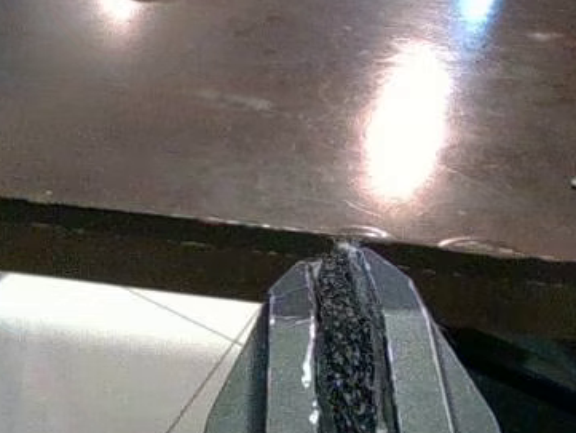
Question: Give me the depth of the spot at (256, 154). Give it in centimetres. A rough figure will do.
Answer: Around 36cm

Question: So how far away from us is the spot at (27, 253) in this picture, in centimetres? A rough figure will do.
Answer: Around 33cm

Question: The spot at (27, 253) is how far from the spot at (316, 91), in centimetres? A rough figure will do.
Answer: Around 20cm

